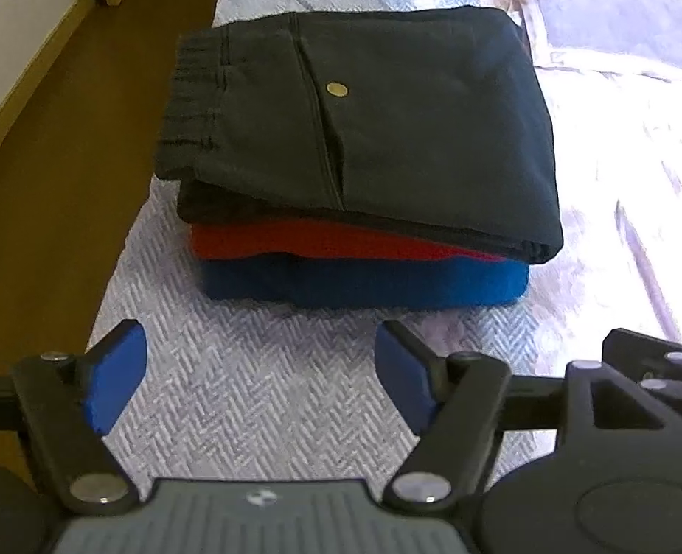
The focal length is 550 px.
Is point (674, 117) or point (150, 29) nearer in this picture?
point (674, 117)

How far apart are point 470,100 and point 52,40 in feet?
4.705

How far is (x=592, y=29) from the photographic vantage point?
615 mm

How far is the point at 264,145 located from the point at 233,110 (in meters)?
0.039

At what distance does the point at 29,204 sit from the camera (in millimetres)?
1161

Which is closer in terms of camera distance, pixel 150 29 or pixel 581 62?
pixel 581 62

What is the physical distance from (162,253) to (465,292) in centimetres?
25.1

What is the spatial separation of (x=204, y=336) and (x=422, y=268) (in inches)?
6.89

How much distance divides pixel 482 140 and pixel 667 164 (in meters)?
0.387

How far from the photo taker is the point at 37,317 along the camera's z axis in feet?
3.417

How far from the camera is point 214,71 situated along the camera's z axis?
0.373 meters

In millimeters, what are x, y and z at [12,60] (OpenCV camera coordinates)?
(-857, -556, 1185)

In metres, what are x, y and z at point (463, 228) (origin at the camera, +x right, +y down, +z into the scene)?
(0.074, -0.028, 0.328)

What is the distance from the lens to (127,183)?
46.98 inches

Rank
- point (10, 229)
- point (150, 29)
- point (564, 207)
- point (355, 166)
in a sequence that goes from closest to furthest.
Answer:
point (355, 166)
point (564, 207)
point (10, 229)
point (150, 29)

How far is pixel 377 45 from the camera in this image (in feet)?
1.252

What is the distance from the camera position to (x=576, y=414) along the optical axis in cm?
7.8

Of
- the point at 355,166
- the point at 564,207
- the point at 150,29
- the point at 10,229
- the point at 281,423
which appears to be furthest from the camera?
the point at 150,29

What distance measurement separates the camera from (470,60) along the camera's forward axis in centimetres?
37.9

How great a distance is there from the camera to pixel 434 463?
0.069 m

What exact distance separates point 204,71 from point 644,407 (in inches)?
14.56

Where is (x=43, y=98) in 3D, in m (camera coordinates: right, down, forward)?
(-0.820, -0.483, 1.315)

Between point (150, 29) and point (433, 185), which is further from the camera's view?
point (150, 29)
